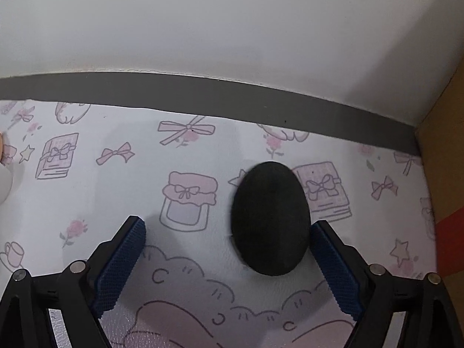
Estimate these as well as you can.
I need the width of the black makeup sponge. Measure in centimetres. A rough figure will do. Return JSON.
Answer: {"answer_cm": 4}
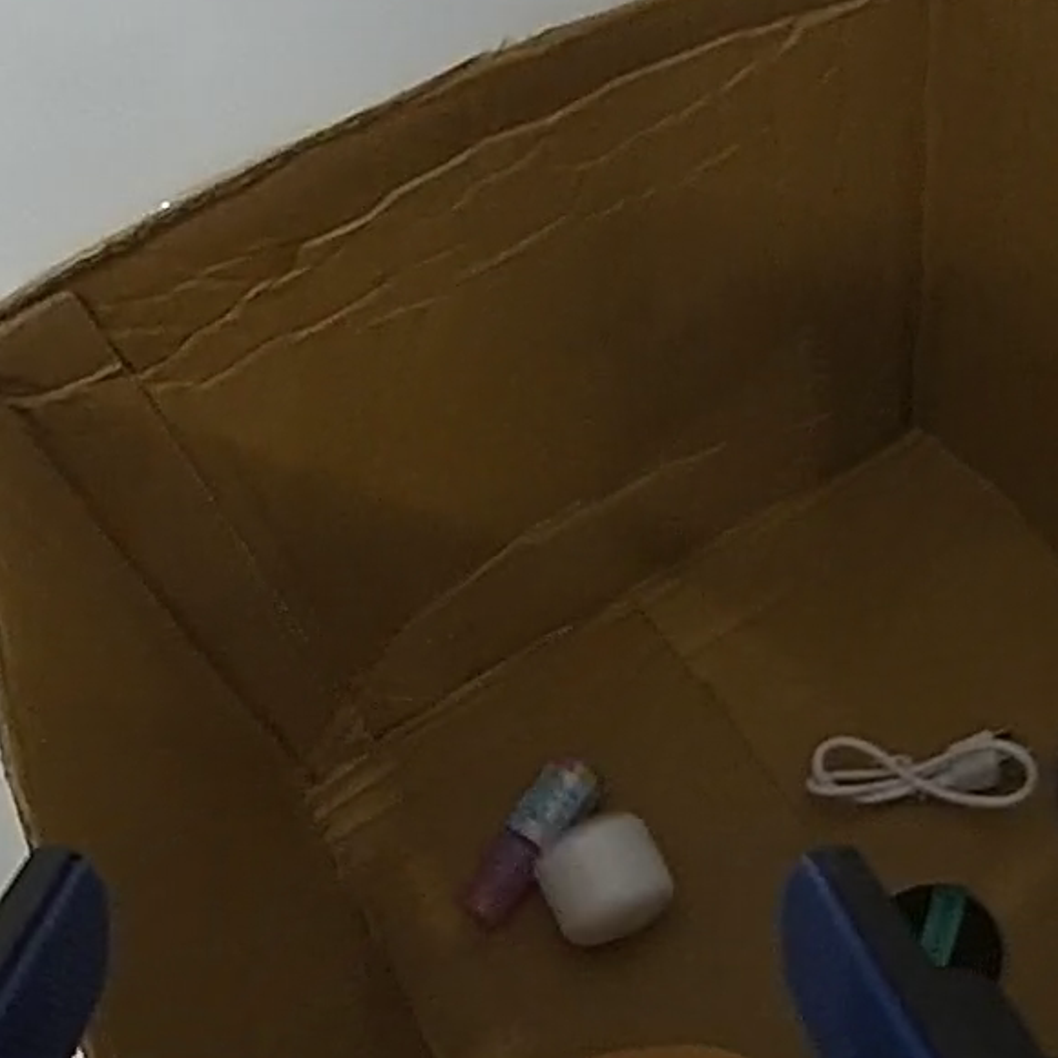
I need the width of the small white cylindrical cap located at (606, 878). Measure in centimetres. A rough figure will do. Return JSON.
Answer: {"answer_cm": 4}
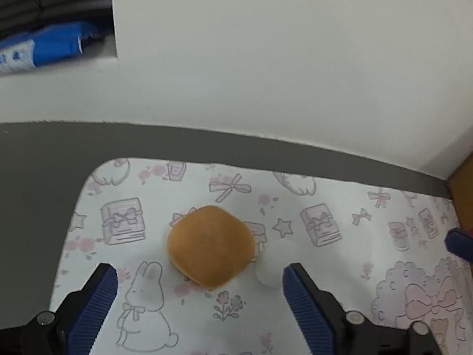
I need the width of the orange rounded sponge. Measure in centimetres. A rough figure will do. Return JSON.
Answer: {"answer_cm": 6}
